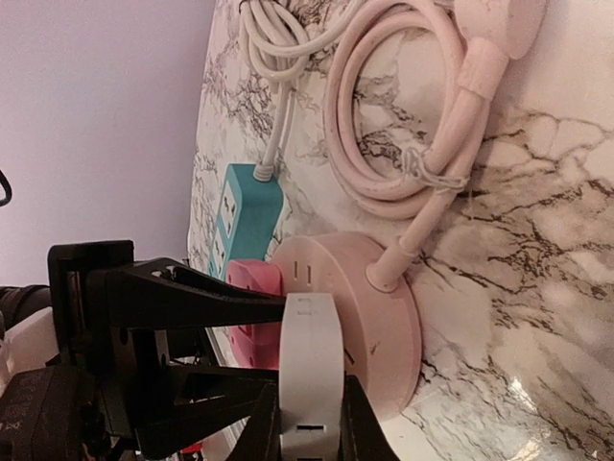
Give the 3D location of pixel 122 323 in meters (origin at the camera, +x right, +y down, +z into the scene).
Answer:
(-0.063, 0.034, 0.104)

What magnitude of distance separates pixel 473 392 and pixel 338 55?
0.164m

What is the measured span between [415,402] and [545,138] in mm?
113

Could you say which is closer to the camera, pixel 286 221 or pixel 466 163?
pixel 466 163

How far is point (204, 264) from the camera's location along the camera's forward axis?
1.592 ft

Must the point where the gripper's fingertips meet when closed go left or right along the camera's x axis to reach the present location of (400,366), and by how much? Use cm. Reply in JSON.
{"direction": "right", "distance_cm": 3.7}

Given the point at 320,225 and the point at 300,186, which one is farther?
the point at 300,186

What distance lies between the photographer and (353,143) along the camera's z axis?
0.506ft

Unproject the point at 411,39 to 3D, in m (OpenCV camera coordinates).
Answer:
(0.047, -0.080, 0.119)

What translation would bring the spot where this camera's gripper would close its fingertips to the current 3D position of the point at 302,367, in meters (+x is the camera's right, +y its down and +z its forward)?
(0.000, -0.017, -0.015)

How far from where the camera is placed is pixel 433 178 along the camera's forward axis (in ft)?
0.307

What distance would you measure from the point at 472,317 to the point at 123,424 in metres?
0.137

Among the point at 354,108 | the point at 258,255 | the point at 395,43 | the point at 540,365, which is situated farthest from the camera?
the point at 258,255

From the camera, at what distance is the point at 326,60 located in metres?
0.178

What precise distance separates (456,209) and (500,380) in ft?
0.203

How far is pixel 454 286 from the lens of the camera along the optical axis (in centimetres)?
10.9

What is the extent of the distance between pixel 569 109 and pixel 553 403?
8.7 cm

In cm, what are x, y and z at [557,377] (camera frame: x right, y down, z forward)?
(7.7, 4.4, 7.0)

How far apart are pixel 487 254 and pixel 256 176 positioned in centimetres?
17.3

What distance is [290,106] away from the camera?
218mm

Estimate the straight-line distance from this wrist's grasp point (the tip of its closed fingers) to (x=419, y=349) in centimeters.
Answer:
5.2

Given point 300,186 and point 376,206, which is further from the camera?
point 300,186

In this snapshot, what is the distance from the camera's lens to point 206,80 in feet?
1.611

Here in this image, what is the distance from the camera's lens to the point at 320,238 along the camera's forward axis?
142 mm

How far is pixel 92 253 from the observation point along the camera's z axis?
0.116 m

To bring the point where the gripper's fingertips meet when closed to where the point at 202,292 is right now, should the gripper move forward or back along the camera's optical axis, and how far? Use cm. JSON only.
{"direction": "forward", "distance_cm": 2.7}

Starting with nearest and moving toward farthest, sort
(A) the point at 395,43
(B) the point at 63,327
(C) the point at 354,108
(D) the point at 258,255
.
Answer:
(B) the point at 63,327
(A) the point at 395,43
(C) the point at 354,108
(D) the point at 258,255
